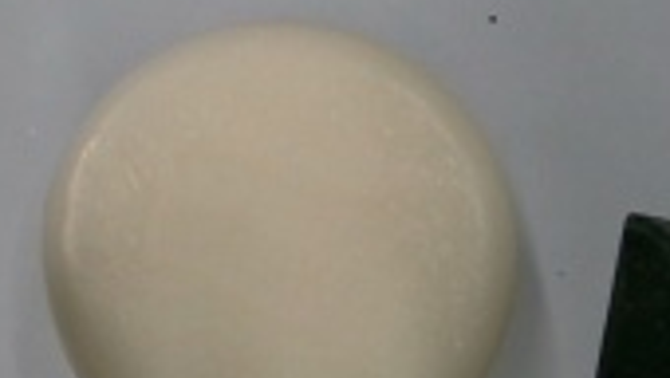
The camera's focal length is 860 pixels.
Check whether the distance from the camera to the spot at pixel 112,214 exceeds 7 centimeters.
yep

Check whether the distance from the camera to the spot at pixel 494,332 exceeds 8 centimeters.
yep

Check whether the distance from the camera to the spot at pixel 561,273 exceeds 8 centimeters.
yep

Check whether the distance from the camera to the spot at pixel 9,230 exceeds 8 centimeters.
yep

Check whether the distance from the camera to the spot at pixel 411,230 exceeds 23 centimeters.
nope

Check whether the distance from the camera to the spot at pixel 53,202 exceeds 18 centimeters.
nope

